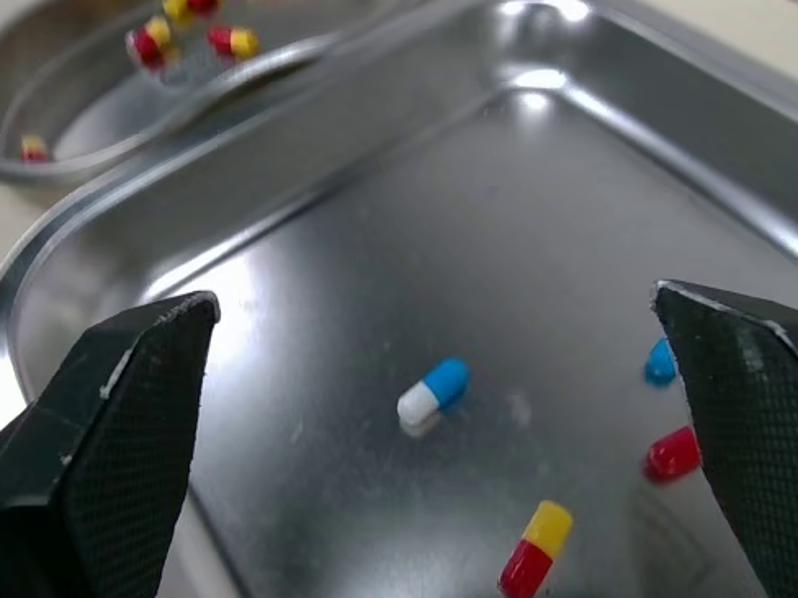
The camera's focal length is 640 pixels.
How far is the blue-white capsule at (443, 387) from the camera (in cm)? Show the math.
Physical span: about 2.1 cm
Opposite edges: (401, 424), (467, 367)
Apparent span = sqrt((467 - 401)^2 + (424 - 367)^2) = 87 px
Depth = focal length * physical span / apparent span = 640 * 2.1 / 87 = 15.4 cm
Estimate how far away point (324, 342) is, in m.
0.172
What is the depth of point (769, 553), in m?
0.073
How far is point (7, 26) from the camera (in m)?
0.248
